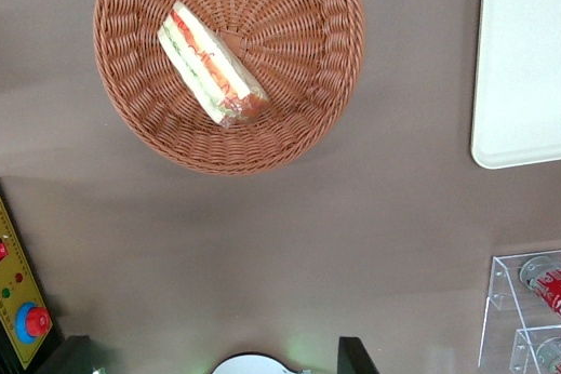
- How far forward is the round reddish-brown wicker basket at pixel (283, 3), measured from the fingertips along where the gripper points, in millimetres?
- 353 millimetres forward.
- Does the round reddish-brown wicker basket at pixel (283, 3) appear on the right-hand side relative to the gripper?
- yes
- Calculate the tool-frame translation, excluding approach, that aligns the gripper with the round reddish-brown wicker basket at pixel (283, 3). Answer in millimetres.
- 53 millimetres right, then 230 millimetres up.
